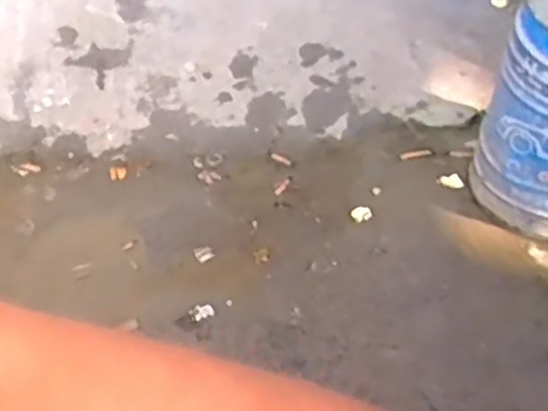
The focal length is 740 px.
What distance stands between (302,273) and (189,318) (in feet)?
0.68

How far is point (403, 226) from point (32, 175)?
2.271 ft

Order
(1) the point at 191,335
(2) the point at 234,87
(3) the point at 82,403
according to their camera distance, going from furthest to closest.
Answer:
(2) the point at 234,87 → (1) the point at 191,335 → (3) the point at 82,403

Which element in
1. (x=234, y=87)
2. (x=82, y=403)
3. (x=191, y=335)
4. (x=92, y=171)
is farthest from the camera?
(x=234, y=87)

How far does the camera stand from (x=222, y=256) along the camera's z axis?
1255 mm

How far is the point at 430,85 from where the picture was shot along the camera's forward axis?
1.68 m

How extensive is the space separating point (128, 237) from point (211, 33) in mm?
551

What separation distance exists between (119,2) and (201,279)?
2.472 ft

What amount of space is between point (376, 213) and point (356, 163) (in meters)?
0.15

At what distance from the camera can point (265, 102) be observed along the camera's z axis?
151.0cm

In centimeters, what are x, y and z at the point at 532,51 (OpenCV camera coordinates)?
(35.4, -20.8, 111.0)

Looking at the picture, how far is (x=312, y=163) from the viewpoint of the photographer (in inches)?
55.74

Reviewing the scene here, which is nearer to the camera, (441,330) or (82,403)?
(82,403)

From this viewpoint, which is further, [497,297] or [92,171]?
[92,171]

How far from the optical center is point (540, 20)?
1.09 metres

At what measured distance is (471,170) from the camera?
140.9 cm

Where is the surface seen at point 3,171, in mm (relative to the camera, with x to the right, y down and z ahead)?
(-519, -66, 1400)

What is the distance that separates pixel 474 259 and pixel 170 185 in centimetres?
54.9

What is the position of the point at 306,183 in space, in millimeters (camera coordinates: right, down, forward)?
(57, -37, 1377)

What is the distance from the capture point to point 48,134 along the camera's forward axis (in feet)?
4.77

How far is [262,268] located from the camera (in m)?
1.25

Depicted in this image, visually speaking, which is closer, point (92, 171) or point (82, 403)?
point (82, 403)

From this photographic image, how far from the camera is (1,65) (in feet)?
5.10
